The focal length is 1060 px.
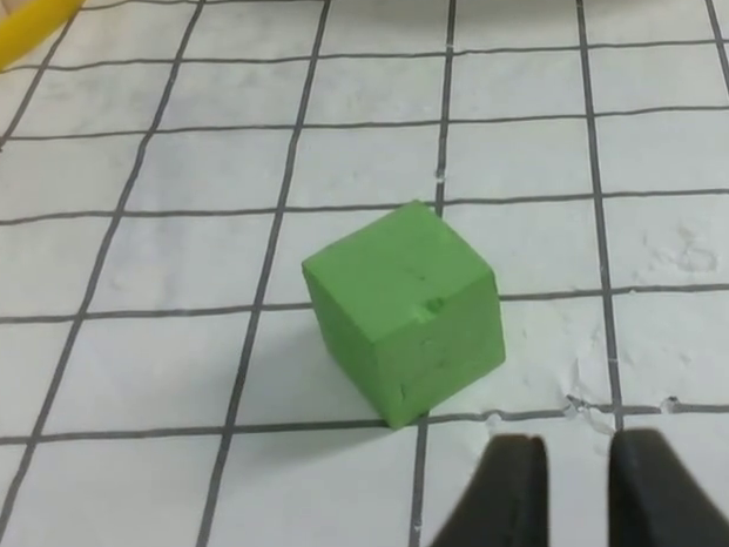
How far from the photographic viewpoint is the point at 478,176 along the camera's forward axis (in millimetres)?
326

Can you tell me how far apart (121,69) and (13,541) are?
0.614 feet

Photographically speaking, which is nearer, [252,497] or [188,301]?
[252,497]

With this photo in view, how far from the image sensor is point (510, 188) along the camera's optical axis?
0.32 m

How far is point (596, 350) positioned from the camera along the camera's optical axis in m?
0.27

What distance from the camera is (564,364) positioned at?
0.885 feet

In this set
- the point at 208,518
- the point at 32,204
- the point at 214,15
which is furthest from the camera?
the point at 214,15

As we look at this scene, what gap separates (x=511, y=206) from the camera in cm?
31.5

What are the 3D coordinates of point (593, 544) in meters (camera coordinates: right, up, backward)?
(0.051, -0.060, -0.234)

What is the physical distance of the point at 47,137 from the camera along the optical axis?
37.0 centimetres

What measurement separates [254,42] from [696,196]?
0.576 feet

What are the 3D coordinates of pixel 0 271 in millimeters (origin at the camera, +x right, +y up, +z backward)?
(-103, 1, -328)

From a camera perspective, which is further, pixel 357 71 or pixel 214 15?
pixel 214 15

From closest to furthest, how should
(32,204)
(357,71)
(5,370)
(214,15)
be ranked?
(5,370) < (32,204) < (357,71) < (214,15)

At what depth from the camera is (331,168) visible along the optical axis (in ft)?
1.11

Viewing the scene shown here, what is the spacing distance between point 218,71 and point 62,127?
2.15 inches

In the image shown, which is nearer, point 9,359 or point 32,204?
point 9,359

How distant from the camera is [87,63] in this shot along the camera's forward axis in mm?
398

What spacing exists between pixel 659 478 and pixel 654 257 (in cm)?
20.0

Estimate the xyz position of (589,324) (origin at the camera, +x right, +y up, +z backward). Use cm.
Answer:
(5.9, -1.4, -27.8)

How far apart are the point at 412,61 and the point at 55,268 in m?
0.14

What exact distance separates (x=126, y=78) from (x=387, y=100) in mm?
95

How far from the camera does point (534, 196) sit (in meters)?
0.32
